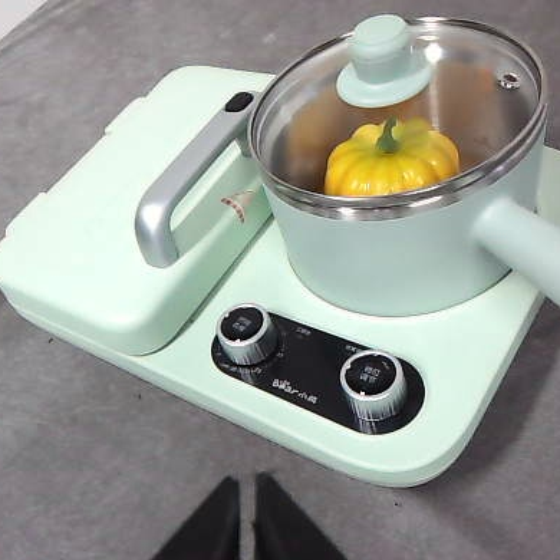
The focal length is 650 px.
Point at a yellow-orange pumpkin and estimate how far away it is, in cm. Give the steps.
Pixel: (389, 158)
Opposite edges: (327, 167), (456, 146)
Size in the image = √((456 - 327)² + (167 - 146)²) = 131 px
Actual size ≈ 7.6 cm
Distance = focal length × actual size / size in the image = 650 × 7.6 / 131 = 37.7 cm
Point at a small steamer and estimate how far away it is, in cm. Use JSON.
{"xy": [405, 244], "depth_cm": 32.9}
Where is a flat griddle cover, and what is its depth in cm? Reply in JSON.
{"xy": [111, 230], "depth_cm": 44.8}
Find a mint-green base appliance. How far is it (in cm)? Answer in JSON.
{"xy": [206, 361], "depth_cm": 39.9}
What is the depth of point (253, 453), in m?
0.414
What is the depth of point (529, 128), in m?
0.310
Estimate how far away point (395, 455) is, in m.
0.327
